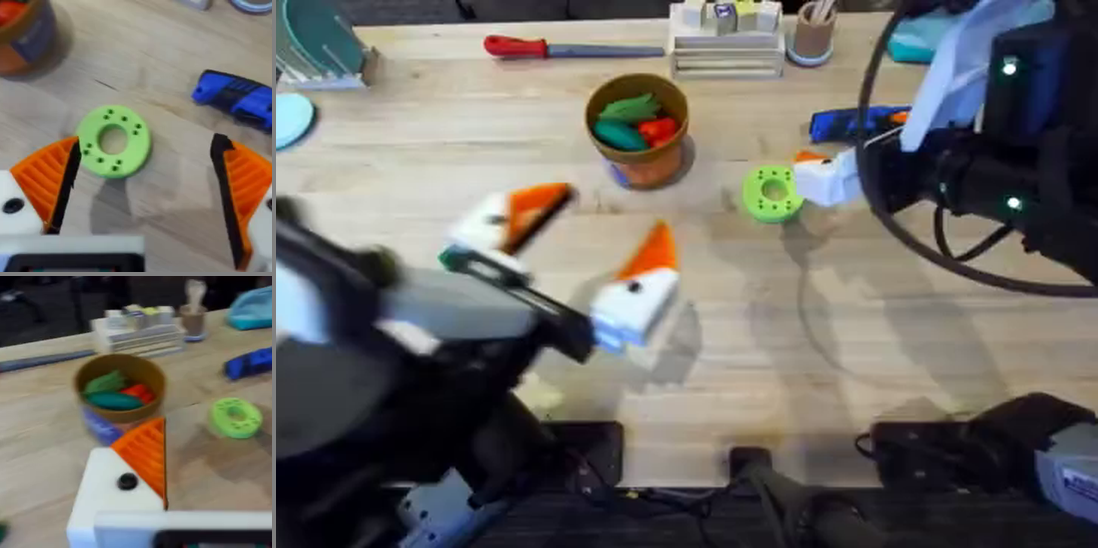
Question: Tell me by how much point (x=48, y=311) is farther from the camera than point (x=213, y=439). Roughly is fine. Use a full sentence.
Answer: Along the optical axis, point (x=48, y=311) lies beyond point (x=213, y=439) by 214 cm.

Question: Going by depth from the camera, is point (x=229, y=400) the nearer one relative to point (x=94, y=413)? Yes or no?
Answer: no

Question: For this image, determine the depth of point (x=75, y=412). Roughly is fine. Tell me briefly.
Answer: Point (x=75, y=412) is at a depth of 51 cm.

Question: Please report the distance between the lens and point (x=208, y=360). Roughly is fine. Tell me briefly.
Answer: Point (x=208, y=360) has a depth from the camera of 62 cm.

